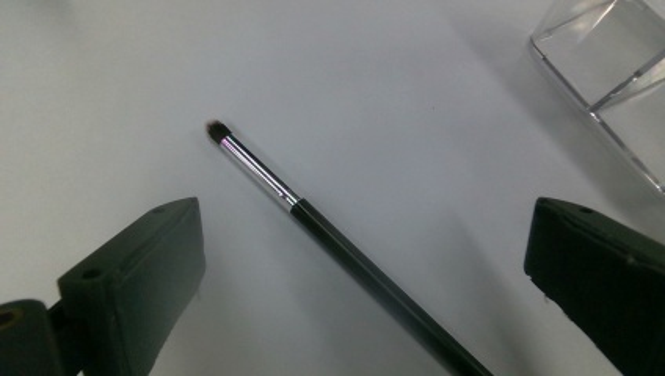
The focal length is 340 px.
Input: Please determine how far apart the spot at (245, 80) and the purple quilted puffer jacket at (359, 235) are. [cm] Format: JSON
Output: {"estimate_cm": null}
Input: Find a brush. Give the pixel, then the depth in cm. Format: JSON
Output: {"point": [314, 215], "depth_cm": 12.5}
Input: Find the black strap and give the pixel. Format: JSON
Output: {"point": null}
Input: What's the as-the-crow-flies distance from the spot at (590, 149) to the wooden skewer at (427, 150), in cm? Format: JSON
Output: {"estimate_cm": null}
